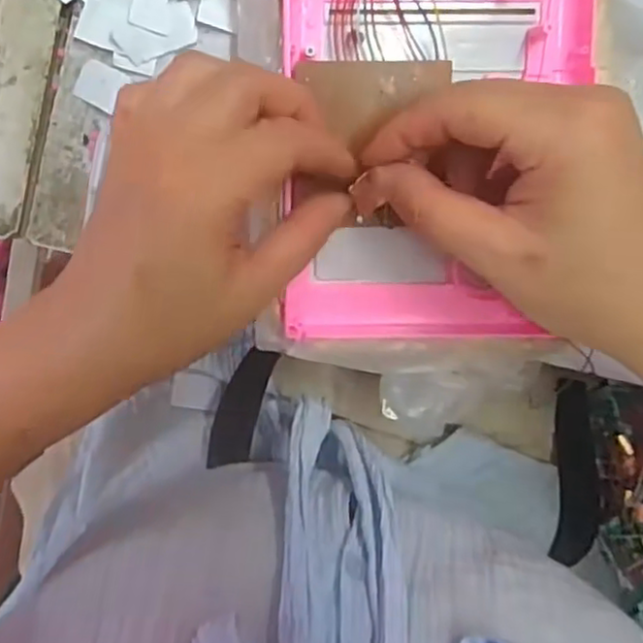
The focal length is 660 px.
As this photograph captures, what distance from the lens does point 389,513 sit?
0.29 meters

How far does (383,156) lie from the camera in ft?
0.81

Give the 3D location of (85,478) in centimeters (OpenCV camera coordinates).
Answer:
(-13.8, 8.5, 39.6)

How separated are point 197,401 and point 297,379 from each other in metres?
0.06

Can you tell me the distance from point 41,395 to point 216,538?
89 millimetres

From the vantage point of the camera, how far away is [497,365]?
1.057 ft

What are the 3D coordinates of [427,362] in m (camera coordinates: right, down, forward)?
(0.047, 0.015, 0.316)

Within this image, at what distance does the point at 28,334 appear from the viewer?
0.24 m

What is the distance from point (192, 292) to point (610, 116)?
14.6 cm

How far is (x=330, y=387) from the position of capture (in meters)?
0.41

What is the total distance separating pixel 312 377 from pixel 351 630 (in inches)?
6.91

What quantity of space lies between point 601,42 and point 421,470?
0.23 metres

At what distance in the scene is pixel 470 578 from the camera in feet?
0.93

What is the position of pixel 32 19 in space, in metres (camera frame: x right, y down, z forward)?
(-0.135, -0.140, 0.277)

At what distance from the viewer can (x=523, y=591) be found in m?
0.28

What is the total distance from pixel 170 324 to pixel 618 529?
0.65 metres

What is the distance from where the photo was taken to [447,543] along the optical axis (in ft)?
0.98

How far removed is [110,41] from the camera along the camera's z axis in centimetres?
28.8
